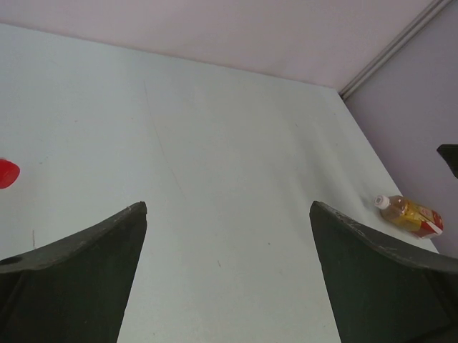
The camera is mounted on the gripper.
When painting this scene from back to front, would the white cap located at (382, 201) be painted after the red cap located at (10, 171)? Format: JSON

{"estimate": "no"}

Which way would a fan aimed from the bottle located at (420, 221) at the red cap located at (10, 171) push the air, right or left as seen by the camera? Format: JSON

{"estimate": "left"}

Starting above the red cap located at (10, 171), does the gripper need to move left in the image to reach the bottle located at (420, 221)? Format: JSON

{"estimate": "no"}

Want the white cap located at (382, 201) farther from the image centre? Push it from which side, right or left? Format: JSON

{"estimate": "left"}

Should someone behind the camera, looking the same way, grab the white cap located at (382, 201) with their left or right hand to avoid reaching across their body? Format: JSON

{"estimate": "right"}

